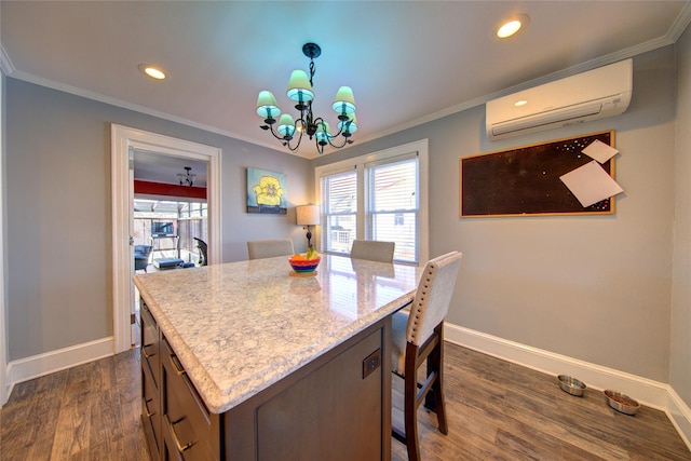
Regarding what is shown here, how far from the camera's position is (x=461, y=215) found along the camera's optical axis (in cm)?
236

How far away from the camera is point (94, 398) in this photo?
1.66m

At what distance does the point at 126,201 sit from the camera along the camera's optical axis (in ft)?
7.47

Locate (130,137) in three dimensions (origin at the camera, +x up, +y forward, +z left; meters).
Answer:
(0.91, 2.29, 2.11)

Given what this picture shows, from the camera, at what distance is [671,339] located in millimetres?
1499

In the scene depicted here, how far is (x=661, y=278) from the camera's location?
5.02 ft

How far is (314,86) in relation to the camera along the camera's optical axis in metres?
2.00

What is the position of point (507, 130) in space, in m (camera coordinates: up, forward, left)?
(0.84, 1.96, -1.36)

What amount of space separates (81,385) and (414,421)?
8.09ft

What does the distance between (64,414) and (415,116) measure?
12.2ft

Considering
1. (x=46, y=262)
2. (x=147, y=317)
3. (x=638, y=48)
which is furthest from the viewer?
(x=46, y=262)

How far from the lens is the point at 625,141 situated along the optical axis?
5.30ft

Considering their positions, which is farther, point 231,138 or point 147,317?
point 231,138

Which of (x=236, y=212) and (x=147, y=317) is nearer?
(x=147, y=317)

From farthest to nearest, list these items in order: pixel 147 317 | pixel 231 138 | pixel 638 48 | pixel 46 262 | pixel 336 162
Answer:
pixel 336 162, pixel 231 138, pixel 46 262, pixel 638 48, pixel 147 317

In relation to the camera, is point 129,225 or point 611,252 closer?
point 611,252

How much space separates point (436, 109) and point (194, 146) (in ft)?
8.93

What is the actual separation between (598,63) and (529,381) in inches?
95.0

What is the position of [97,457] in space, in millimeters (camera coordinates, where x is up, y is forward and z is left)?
(-1207, 1245, 1319)

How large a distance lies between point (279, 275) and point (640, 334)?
246 cm

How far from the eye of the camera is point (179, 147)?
2.61 meters

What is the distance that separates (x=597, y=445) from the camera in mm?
1285

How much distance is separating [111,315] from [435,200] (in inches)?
135
